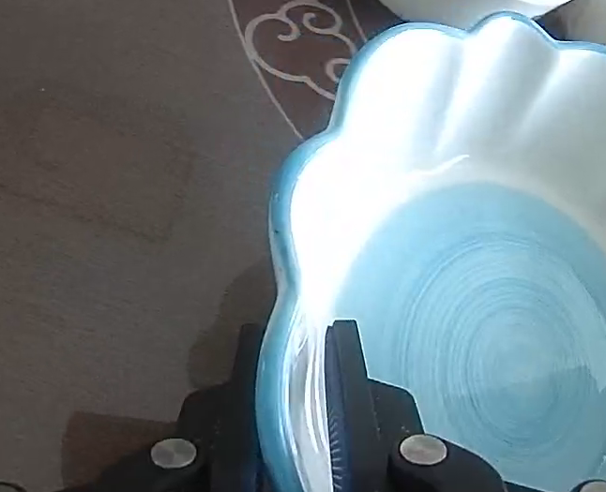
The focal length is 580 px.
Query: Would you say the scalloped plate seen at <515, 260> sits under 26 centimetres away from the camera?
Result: Yes
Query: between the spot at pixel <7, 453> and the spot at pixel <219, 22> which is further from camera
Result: spot at pixel <219, 22>
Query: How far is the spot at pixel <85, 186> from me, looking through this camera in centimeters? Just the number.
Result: 17.6
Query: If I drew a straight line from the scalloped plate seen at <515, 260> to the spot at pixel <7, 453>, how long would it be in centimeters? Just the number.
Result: 15.6
